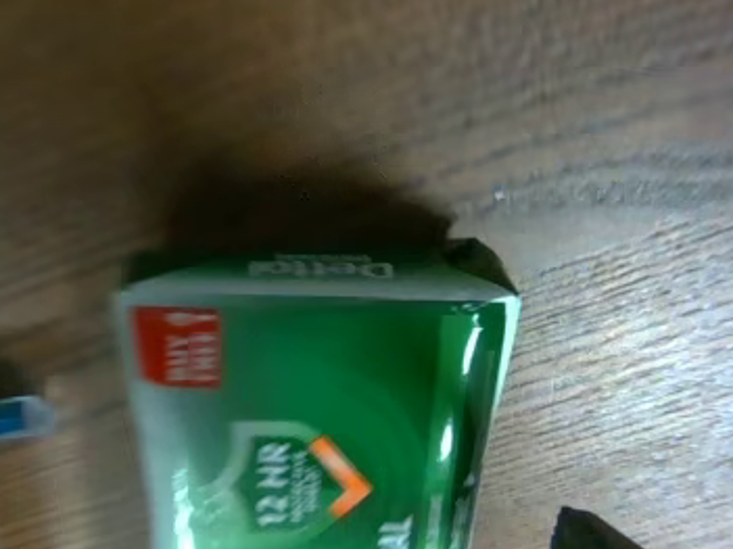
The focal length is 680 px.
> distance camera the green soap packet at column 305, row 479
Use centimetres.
9.6
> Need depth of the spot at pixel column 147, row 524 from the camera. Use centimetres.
13.0
